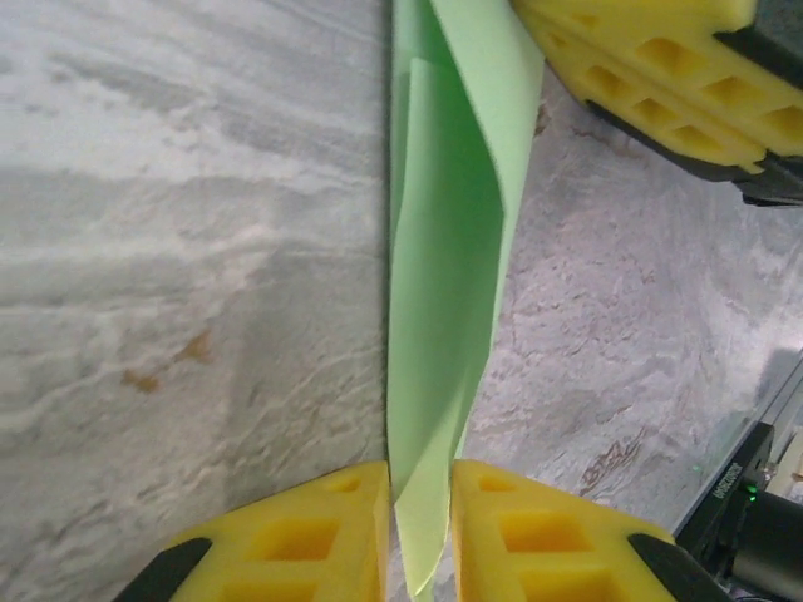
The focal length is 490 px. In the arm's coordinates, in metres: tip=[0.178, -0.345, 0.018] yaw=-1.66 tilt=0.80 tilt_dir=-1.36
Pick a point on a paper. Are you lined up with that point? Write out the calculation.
Paper: at (467, 62)
Going straight down, the gripper lands at: (401, 478)
Gap right in the picture: about 0.012 m
Gap up in the picture: about 0.076 m
Picture right, in the arm's axes = (cos(yaw), sin(yaw)) = (cos(-1.66), sin(-1.66)) = (-0.089, -0.996)
Picture up, in the arm's axes = (-sin(yaw), cos(yaw)) = (0.996, -0.089)
Move = gap right * picture right + gap up * picture up = 0.012 * (-0.089, -0.996) + 0.076 * (0.996, -0.089) = (0.075, -0.019) m
New position = tip + move = (0.178, -0.345) + (0.075, -0.019) = (0.253, -0.364) m
Length of the move = sqrt(0.075^2 + (-0.019)^2) = 0.077 m
Lined up (within 0.02 m)? 0.077 >= 0.02, so no
